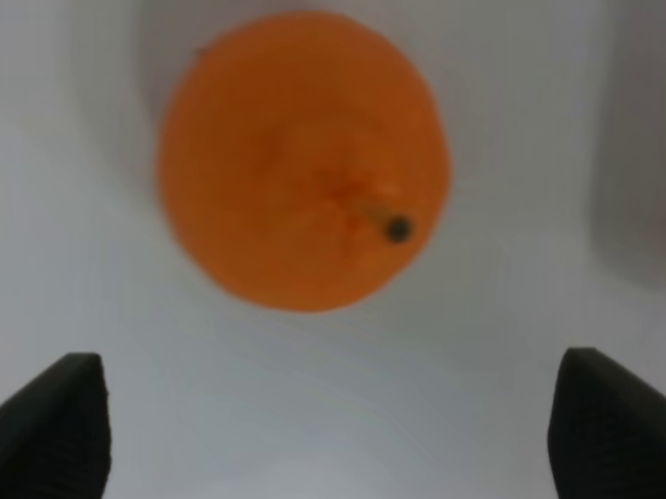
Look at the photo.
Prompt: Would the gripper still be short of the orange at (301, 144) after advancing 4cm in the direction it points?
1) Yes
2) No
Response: 1

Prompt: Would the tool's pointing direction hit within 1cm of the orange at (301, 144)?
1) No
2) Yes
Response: 1

